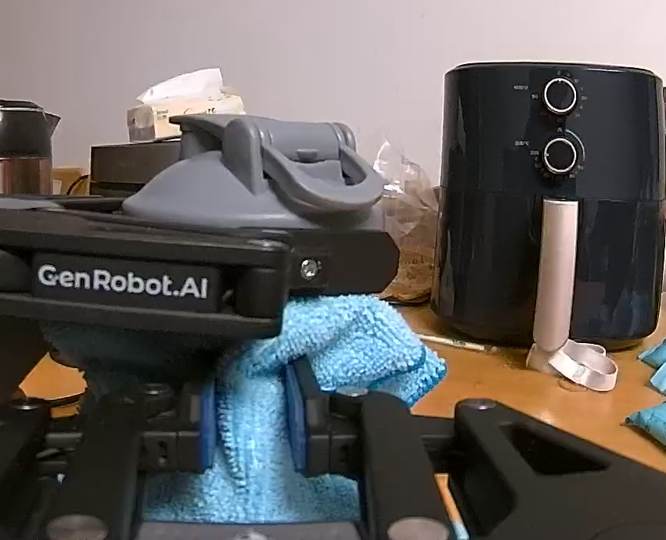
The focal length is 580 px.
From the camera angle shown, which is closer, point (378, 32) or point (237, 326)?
point (237, 326)

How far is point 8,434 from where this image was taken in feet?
0.234

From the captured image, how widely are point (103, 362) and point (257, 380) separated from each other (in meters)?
0.042

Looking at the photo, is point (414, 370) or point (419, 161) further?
point (419, 161)

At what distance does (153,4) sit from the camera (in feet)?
3.791

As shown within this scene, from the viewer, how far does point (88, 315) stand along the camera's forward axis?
0.110m

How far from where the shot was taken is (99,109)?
1248mm

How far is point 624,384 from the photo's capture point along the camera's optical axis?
19.11 inches

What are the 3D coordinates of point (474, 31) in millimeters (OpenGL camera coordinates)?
(265, 418, -963)

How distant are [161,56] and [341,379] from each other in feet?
3.957

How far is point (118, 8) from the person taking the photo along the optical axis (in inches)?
46.65

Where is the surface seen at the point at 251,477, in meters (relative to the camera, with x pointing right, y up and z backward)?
(-0.016, -0.043, -0.114)

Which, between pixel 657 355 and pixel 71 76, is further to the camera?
pixel 71 76

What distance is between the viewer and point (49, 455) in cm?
7.9

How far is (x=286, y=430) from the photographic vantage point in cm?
11.6

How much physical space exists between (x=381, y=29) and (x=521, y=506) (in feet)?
3.490

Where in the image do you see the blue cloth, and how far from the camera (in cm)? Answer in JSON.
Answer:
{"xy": [326, 342], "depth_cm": 13.3}

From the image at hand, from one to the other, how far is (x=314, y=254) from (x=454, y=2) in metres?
0.966
